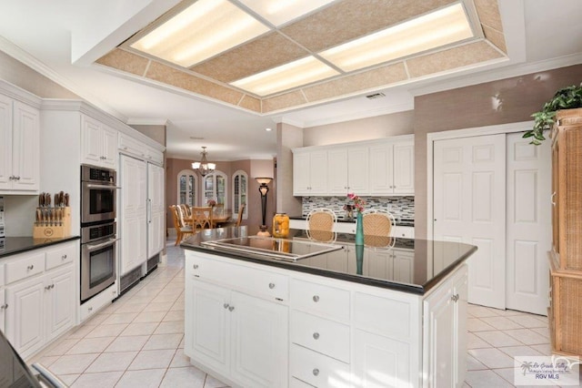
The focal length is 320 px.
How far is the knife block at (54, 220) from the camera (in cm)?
284.6
